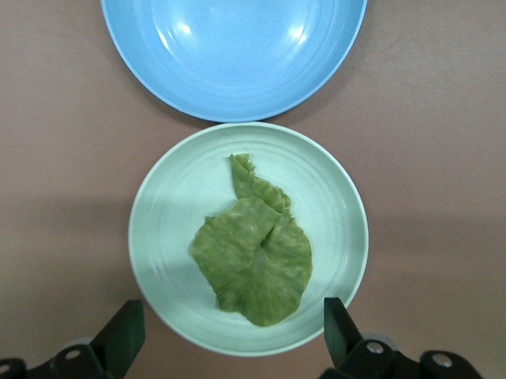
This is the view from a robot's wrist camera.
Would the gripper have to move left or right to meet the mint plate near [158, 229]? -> Should be left.
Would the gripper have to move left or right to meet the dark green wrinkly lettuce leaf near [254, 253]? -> Should be right.
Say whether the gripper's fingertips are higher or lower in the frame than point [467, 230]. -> In the frame, the gripper's fingertips appear lower than point [467, 230].
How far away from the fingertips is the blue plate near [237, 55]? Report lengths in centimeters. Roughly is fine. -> Around 19 cm to the blue plate near [237, 55].
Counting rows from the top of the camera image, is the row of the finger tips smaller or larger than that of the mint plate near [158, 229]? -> The row number is larger for the finger tips.
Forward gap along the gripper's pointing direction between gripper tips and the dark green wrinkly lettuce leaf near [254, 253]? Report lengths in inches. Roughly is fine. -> Roughly 4 in.
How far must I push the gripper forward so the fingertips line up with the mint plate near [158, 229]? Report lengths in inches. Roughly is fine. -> 4 in or so.
